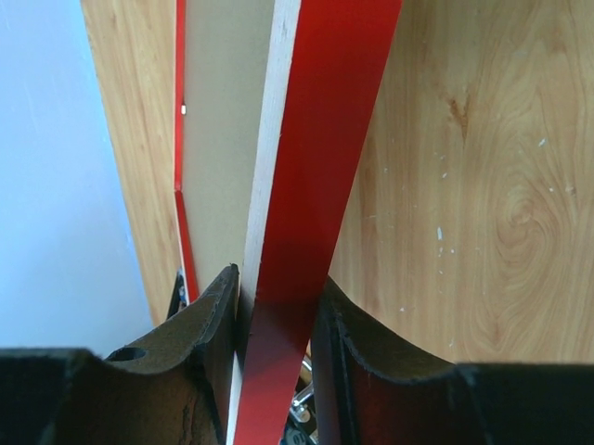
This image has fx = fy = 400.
1. What distance is the spot at pixel 155,342 from the camera at? In inches, please.
3.0
2. which of the spot at pixel 161,240 and the spot at pixel 528,85 does the camera see from farther away
spot at pixel 161,240
3. How far is the spot at pixel 132,296 from where the picture was taken? In inches, please.
25.5
4. Judge whether the spot at pixel 138,95 lies more than 14 in away from the camera. True or false?
true
5. Along the viewing direction, how far away is the spot at pixel 561,302? In inches, please.
8.8
6. What depth would a depth sensor at the camera report for the spot at pixel 72,115? In inches, please.
21.3
7. Using depth, how far is the spot at pixel 132,296 from the spot at pixel 72,115? In inches, please.
11.6
